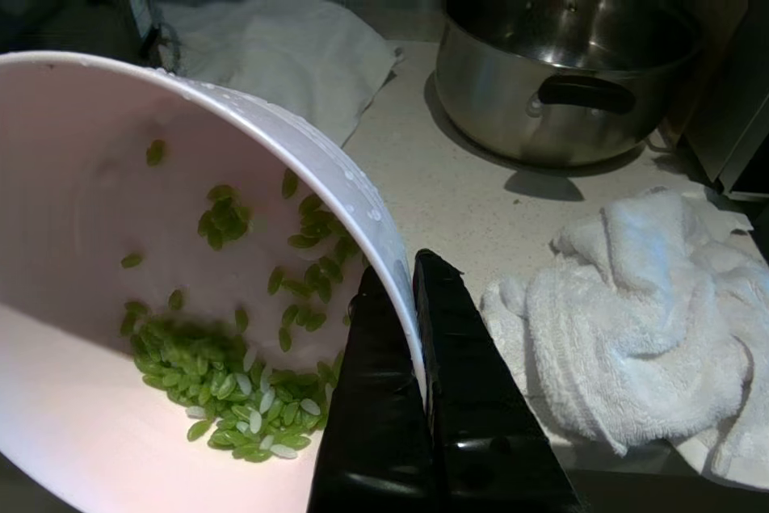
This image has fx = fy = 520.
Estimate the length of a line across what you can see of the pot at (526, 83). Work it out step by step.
Actual size ≈ 20.6 cm
Edge pixels: (435, 83), (674, 83)
Size in pixels = 674 − 435 = 239 px
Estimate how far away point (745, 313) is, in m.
0.334
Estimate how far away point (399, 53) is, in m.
0.612
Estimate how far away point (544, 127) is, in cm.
43.8
